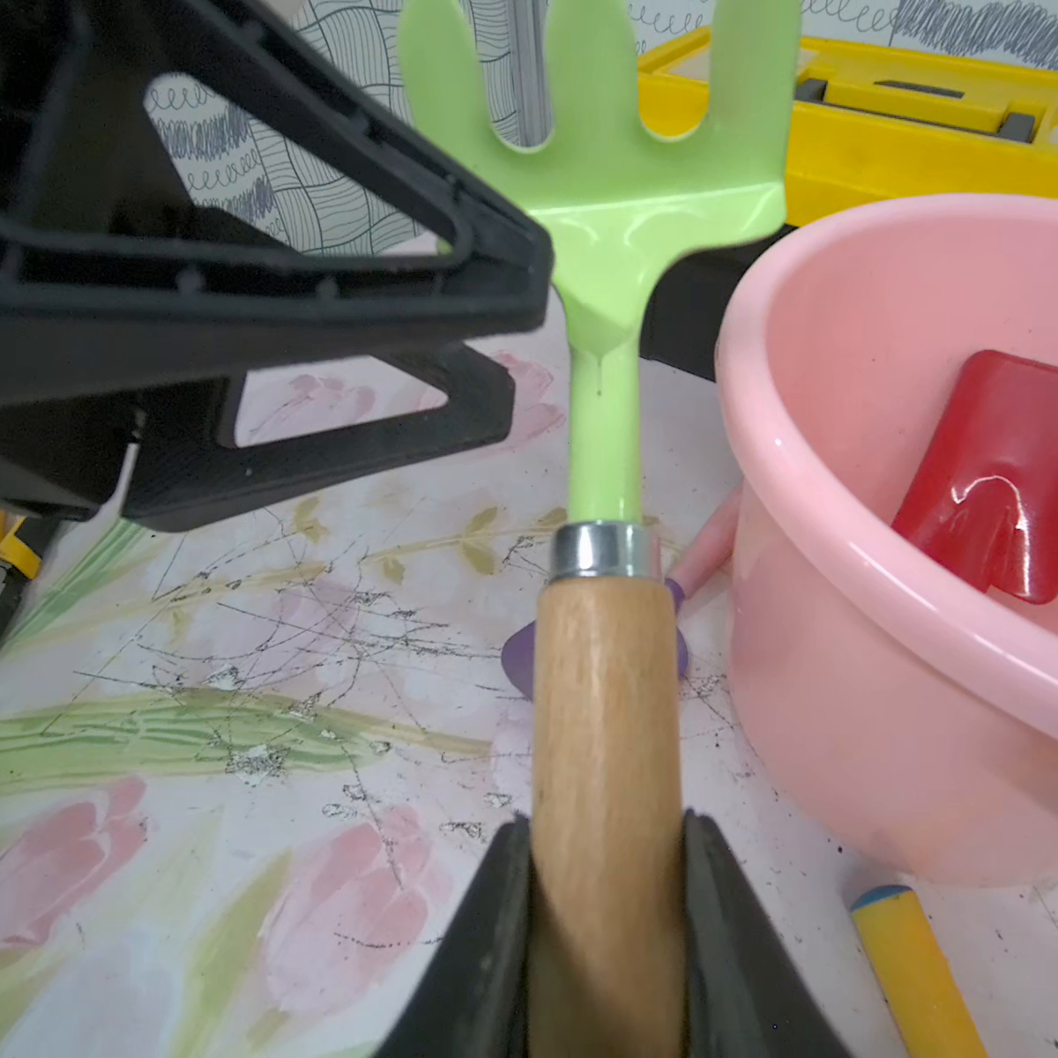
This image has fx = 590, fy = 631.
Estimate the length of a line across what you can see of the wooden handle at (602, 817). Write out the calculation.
Physical size: about 1.9 cm
Edges: (532, 817), (681, 817)
Size in the image = 681 - 532 = 149 px
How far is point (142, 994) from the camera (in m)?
0.22
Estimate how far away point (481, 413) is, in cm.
13.4
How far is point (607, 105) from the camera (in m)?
0.11
